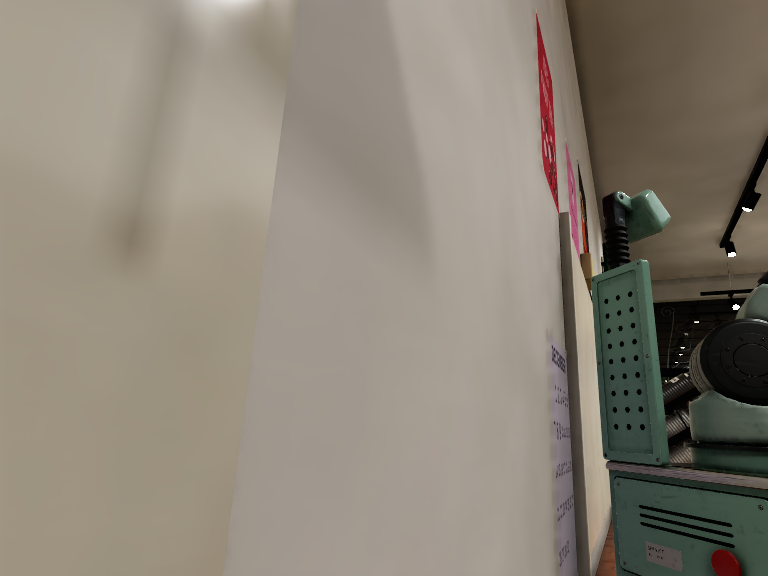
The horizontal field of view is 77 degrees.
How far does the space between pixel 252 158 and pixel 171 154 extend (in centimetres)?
3.0

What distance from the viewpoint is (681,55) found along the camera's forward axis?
6.296 ft

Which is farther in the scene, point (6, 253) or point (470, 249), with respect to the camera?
point (470, 249)

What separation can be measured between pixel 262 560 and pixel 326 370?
0.200 feet

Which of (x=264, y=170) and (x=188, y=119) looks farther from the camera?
(x=264, y=170)

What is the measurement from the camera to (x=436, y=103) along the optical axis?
30.7cm

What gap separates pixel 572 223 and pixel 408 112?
1.049m

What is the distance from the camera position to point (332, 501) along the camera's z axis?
168 mm

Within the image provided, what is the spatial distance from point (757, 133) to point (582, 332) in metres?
2.090

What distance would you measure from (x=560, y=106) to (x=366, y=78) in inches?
43.34

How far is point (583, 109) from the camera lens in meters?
2.266

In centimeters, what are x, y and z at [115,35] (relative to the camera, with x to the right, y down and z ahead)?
(-5.9, -5.5, 10.5)

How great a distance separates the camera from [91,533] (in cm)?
9.2

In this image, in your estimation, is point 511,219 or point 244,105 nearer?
point 244,105

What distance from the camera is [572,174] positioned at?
4.393 feet

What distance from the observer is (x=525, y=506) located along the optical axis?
0.452 m

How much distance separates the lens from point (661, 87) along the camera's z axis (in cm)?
209.8

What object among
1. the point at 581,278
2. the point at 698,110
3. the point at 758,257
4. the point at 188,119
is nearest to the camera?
the point at 188,119

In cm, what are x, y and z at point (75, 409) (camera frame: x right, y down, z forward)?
(-5.9, 2.3, 9.1)

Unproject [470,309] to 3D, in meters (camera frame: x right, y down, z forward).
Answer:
(0.061, 0.015, 0.340)

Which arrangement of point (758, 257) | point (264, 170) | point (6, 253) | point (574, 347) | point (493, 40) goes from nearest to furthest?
1. point (6, 253)
2. point (264, 170)
3. point (493, 40)
4. point (574, 347)
5. point (758, 257)

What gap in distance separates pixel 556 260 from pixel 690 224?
10.446ft

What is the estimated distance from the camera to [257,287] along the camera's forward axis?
0.140 meters
